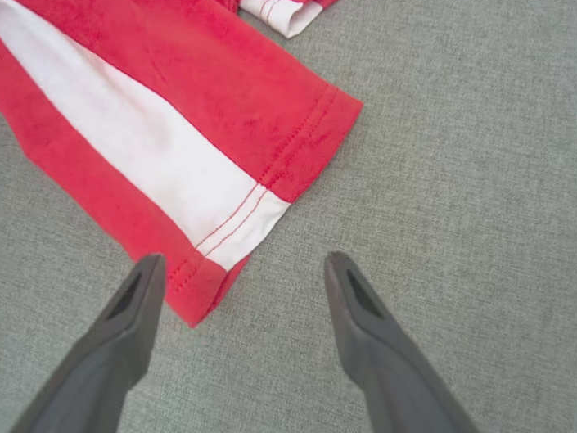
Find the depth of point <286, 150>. 16.4 cm
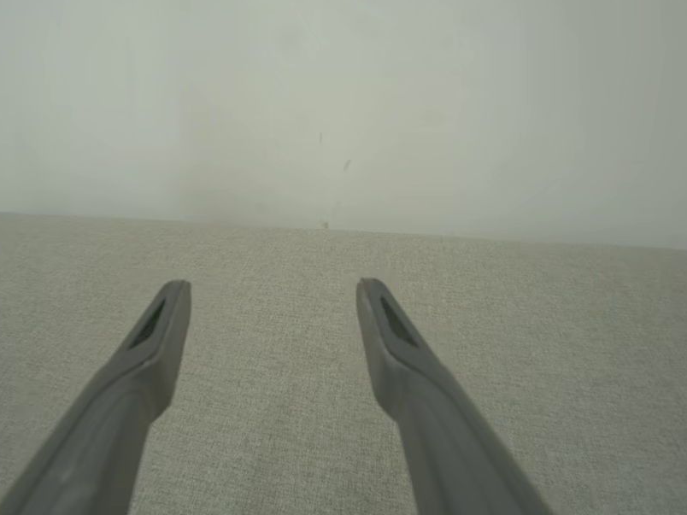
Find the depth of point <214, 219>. 57.9 cm
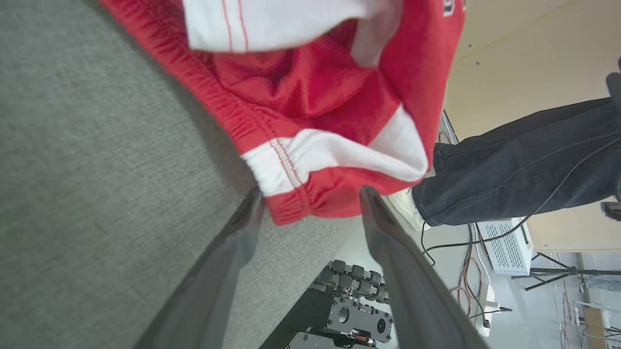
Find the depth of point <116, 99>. 8.8 cm
